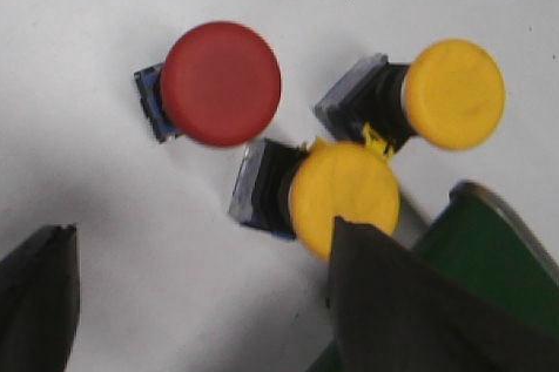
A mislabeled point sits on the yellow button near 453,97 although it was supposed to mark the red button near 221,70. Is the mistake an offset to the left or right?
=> Right
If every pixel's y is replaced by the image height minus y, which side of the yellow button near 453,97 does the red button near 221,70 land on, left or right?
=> Left
